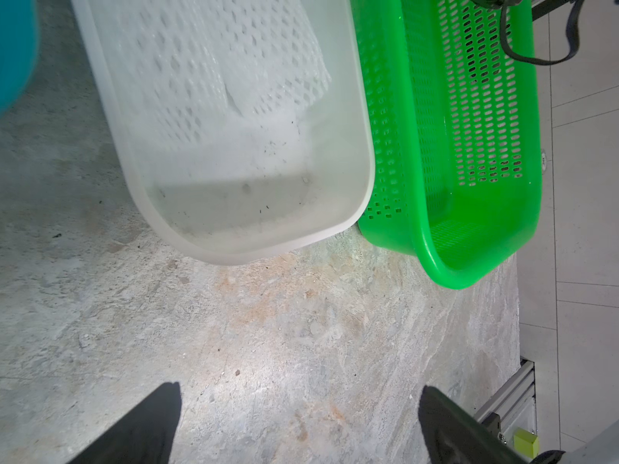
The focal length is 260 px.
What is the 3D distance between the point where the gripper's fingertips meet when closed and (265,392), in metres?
0.14

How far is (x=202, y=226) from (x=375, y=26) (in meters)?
0.18

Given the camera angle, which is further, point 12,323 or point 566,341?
point 566,341

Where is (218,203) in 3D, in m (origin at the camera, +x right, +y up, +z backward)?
(-0.068, 0.019, -0.191)

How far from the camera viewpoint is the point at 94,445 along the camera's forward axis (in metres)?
0.06

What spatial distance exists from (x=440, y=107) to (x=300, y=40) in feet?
0.85

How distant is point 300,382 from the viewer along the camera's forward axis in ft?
0.76

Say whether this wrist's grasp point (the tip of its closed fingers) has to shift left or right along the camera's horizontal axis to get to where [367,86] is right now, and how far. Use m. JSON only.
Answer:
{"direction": "right", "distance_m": 0.046}

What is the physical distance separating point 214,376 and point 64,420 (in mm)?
83

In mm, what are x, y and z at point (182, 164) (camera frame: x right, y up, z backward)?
(-87, 43, -176)

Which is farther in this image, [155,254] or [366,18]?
[366,18]

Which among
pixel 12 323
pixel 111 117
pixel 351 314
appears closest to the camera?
pixel 111 117

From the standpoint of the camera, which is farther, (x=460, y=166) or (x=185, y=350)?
(x=460, y=166)

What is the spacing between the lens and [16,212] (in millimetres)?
131

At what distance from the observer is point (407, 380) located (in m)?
0.32

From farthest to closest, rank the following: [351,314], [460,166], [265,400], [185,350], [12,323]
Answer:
[460,166] > [351,314] > [265,400] > [185,350] > [12,323]

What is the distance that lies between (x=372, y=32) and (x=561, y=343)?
0.69 m

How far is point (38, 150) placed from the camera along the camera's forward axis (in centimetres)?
13.6

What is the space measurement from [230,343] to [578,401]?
0.74m

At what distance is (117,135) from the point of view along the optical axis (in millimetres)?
106

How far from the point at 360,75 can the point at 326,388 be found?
0.26 metres

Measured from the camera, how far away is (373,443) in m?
0.28

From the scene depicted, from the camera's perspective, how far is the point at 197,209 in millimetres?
182

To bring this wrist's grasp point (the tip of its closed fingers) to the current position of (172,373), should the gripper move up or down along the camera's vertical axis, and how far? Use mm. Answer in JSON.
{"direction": "down", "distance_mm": 36}

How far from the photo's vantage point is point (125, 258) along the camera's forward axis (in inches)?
6.20

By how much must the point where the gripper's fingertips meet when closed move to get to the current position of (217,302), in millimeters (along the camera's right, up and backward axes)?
(-67, 5, -97)

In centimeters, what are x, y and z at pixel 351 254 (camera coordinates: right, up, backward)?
(4.4, -2.3, -27.3)
